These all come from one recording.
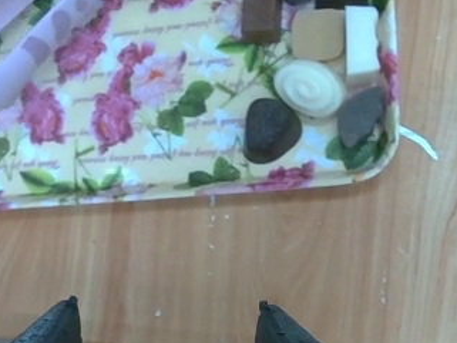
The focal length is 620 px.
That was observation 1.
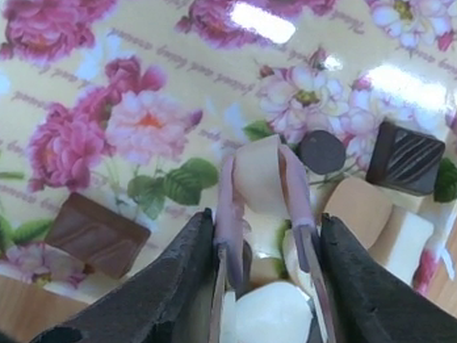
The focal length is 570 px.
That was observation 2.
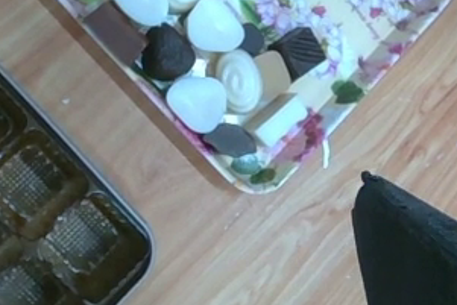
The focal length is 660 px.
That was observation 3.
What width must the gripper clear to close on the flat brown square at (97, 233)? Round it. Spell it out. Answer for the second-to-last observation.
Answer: Two centimetres.
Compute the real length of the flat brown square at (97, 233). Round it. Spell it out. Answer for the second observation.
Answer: Three centimetres.
